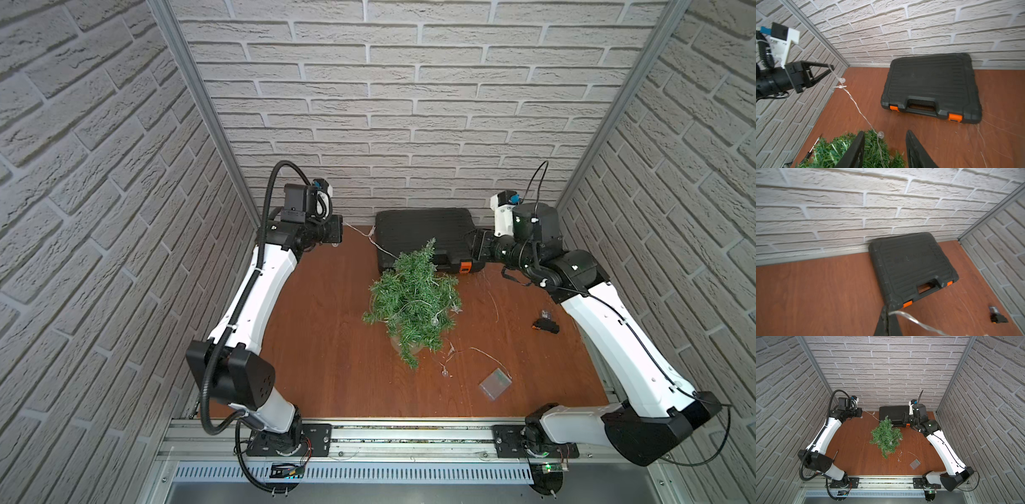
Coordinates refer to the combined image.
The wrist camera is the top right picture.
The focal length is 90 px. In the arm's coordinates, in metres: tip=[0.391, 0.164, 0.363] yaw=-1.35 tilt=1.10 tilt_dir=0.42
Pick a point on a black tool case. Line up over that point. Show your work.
Black tool case: pixel (931, 81)
Spot straight below the gripper: (919, 147)
Offset right in the picture ~ 0.094 m
Offset up in the picture ~ 0.218 m
Picture right, in the arm's axes = (cos(yaw), sin(yaw)) = (cos(-1.35), sin(-1.35)) = (0.219, -0.976)
Picture up, in the arm's axes = (-sin(yaw), cos(yaw)) = (0.976, 0.219)
Move = offset right * picture right + offset up * picture up = 0.094 * (0.219, -0.976) + 0.218 * (0.976, 0.219) = (0.233, -0.044) m
New position = tip + move = (0.391, 0.164) + (0.233, -0.044) = (0.624, 0.120) m
Distance to move = sqrt(0.233**2 + (-0.044)**2) = 0.237 m
Lined up already (within 0.02 m)? 0.237 >= 0.02, so no
